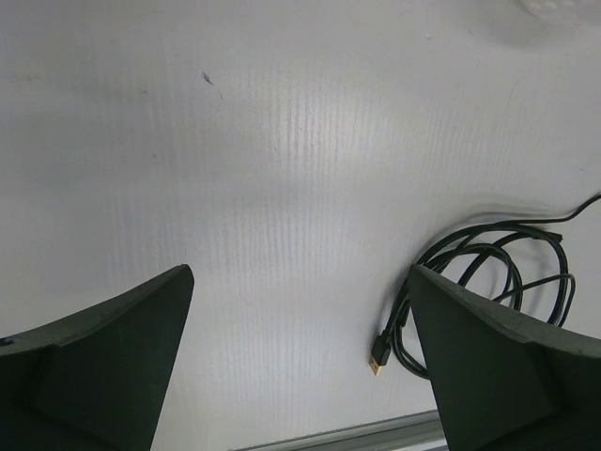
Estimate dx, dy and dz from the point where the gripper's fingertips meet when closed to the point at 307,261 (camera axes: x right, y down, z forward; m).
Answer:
(0.005, 0.003, 0.098)

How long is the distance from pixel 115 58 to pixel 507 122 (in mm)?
246

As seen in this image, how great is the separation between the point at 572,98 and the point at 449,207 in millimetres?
118

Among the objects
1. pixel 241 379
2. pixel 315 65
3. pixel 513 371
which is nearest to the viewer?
pixel 513 371

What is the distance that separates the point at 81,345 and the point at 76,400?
0.036 ft

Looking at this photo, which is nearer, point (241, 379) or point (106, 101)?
point (106, 101)

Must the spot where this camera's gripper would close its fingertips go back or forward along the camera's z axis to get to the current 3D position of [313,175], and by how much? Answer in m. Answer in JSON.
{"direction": "forward", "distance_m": 0.078}

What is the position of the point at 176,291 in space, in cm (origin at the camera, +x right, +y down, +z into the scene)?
(-4.5, 2.2, 13.2)

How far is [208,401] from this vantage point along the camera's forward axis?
264 millimetres

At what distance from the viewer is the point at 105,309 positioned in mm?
97

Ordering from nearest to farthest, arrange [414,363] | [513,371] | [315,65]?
[513,371] < [315,65] < [414,363]

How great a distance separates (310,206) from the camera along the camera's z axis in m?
0.23

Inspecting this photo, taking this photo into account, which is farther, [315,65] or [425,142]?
[425,142]

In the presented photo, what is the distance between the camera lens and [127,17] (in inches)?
6.88

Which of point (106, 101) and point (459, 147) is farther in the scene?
point (459, 147)

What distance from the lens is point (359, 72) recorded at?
21.4 centimetres

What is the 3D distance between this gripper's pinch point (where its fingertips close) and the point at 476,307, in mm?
71

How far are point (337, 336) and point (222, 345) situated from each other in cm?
8.5

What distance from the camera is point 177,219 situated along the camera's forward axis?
21.4cm

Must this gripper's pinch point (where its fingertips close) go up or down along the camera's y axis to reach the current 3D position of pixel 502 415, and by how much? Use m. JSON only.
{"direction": "down", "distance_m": 0.023}

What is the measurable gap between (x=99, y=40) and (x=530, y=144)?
28.0 centimetres

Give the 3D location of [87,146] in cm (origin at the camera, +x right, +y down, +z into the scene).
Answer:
(-11.1, -4.4, 18.8)

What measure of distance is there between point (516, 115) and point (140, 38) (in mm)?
240

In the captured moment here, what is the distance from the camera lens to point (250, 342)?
256mm

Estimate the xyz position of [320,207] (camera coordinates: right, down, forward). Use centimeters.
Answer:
(1.1, -1.6, 23.6)

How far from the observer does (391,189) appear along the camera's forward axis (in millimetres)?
246

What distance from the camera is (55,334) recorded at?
8.0 cm
